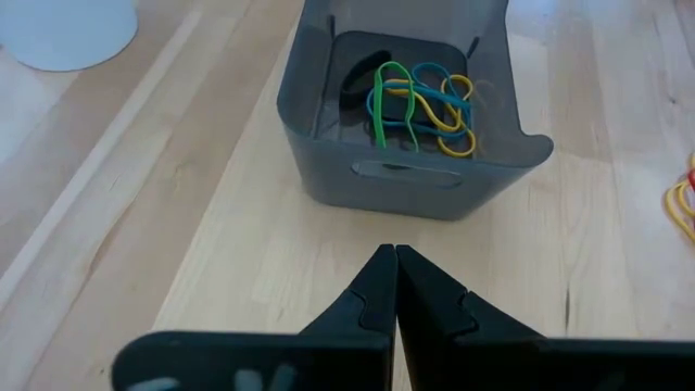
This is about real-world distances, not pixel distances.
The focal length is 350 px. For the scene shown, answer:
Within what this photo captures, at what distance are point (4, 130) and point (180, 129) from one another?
0.117 m

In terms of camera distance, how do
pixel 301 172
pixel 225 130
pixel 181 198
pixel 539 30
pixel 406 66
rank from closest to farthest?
pixel 301 172 → pixel 181 198 → pixel 225 130 → pixel 406 66 → pixel 539 30

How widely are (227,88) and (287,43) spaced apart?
0.227ft

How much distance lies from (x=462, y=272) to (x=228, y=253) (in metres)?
0.146

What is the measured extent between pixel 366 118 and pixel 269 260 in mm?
128

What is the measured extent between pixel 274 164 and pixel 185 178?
0.197ft

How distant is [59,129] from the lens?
24.6 centimetres

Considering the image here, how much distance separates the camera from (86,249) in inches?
8.25

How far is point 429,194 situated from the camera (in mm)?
202

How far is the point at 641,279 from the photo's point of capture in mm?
228

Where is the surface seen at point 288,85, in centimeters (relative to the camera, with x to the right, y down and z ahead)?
(-3.2, -5.9, 18.0)

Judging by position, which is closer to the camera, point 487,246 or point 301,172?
point 301,172

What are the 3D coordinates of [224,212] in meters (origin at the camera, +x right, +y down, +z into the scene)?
(-0.082, 0.008, 0.227)

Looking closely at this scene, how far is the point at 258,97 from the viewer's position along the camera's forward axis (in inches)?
10.80

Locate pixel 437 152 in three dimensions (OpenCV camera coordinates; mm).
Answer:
(63, -34, 257)

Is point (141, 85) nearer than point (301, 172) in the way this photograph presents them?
No

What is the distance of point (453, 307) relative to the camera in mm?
66

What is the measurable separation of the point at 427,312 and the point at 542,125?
0.884 ft

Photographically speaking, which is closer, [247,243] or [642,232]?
[247,243]

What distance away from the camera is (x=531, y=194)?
25.2 cm

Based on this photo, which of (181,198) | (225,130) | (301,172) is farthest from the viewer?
(225,130)

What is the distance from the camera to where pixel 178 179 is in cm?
23.6

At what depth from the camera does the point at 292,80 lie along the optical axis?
0.187 meters
